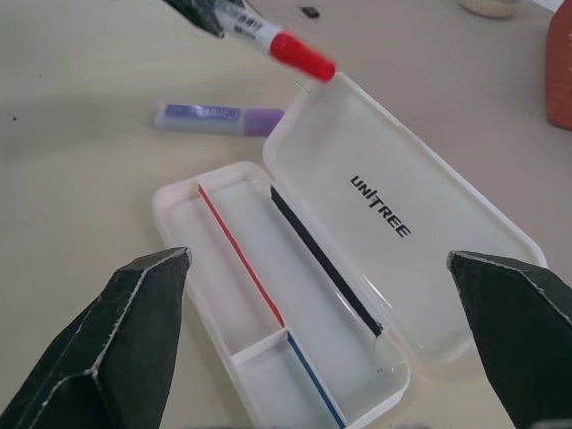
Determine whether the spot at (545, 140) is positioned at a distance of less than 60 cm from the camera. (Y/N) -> Y
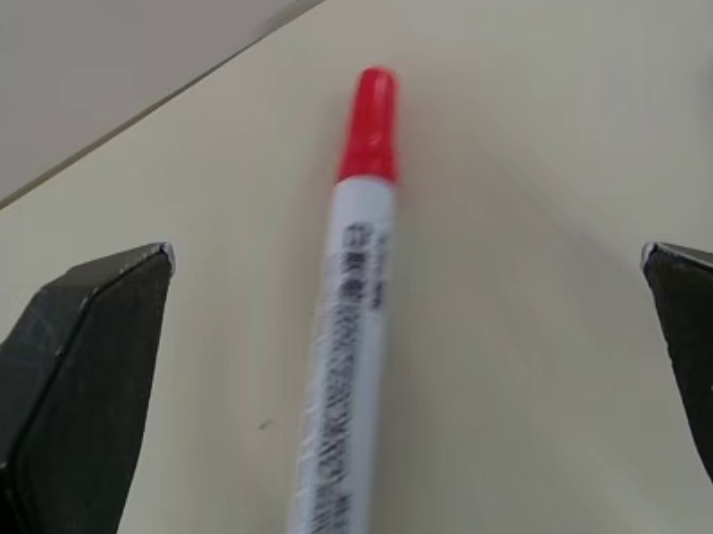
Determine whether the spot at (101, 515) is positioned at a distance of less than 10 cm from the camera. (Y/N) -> Y
